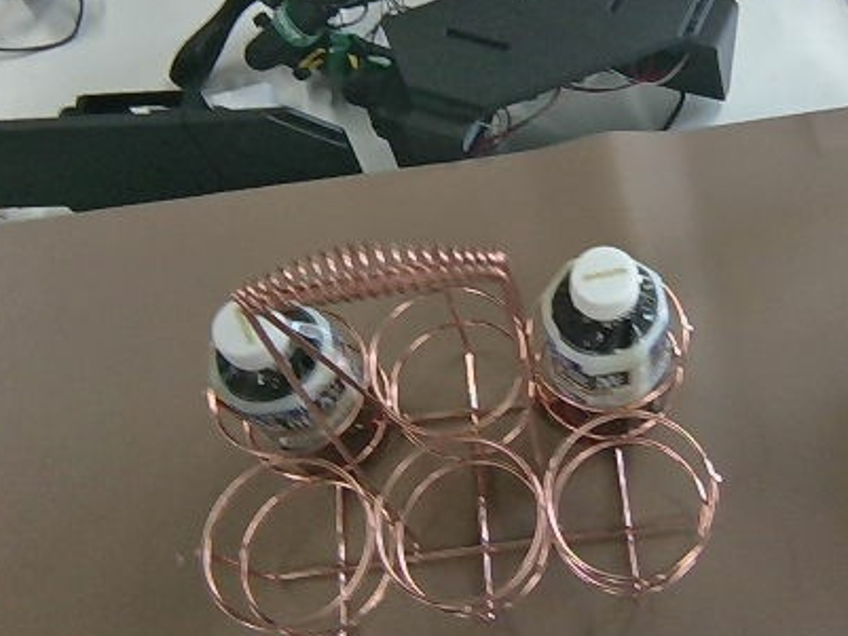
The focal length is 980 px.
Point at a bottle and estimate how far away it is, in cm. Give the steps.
Position in the image: (603, 307)
Edge pixels: (546, 328), (667, 328)
Span in the image = 667 - 546 = 121 px
True span ~ 5.7 cm
Depth = focal length * true span / span in the image = 980 * 5.7 / 121 = 46.2 cm
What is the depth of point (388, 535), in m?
0.607
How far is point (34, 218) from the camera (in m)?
0.718
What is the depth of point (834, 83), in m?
0.854
